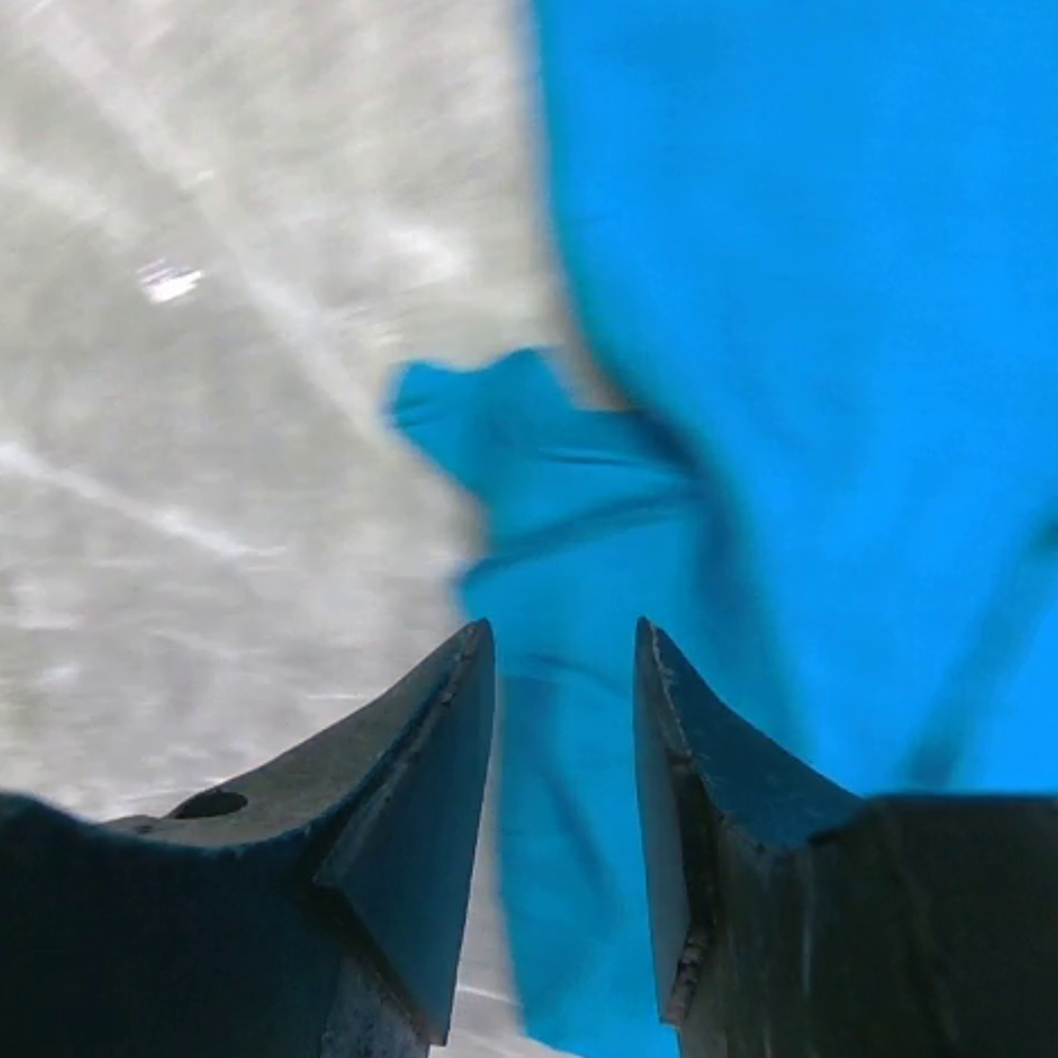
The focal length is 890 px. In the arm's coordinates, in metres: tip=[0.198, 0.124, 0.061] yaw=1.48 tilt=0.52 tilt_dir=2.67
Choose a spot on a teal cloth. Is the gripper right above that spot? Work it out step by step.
Teal cloth: pixel (930, 271)
Going straight down, the gripper lands at: (521, 528)
Error right in the image ≈ 0.092 m
Error up in the image ≈ 0.054 m
Image right, in the arm's axes = (cos(yaw), sin(yaw)) = (cos(1.48), sin(1.48)) = (0.091, 0.996)
Image up, in the arm's axes = (-sin(yaw), cos(yaw)) = (-0.996, 0.091)
Move = error right · image right + error up · image up = 0.092 · (0.091, 0.996) + 0.054 · (-0.996, 0.091) = (-0.045, 0.097) m
Goal = tip + move = (0.198, 0.124) + (-0.045, 0.097) = (0.153, 0.221) m
Length of the move = √((-0.045)² + 0.097²) = 0.107 m
Lined up (within 0.02 m)? 0.107 ≥ 0.02, so no
